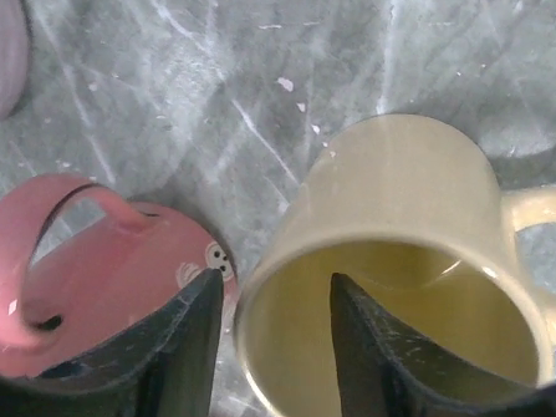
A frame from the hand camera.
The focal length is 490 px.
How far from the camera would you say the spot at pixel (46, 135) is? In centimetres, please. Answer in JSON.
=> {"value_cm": 23.7}
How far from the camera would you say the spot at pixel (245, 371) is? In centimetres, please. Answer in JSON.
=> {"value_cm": 13.9}
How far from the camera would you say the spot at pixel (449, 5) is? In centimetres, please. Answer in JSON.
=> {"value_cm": 16.9}
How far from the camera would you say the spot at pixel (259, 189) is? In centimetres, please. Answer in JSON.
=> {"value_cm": 22.0}
